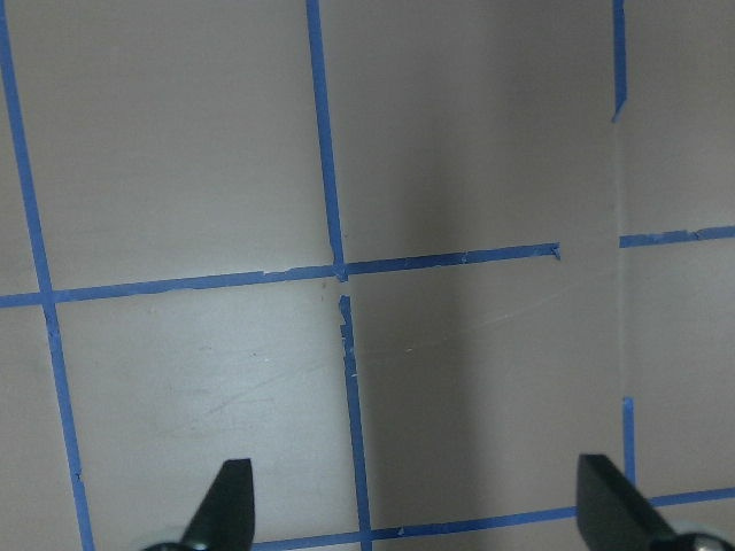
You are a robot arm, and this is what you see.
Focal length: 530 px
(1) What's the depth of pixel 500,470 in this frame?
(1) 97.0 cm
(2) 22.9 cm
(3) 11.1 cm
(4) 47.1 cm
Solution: 4
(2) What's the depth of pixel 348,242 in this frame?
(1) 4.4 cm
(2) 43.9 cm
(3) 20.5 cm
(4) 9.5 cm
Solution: 2
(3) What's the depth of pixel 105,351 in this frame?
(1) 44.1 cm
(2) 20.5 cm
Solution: 1
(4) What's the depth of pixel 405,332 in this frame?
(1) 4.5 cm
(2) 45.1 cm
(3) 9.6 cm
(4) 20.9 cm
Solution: 2
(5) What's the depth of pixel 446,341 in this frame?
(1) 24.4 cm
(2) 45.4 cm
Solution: 2
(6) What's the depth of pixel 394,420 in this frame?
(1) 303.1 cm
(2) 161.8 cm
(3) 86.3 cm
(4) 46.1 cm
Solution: 4
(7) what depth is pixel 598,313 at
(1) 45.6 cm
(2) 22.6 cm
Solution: 1
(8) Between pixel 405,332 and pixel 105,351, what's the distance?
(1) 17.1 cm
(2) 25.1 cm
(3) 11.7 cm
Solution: 2
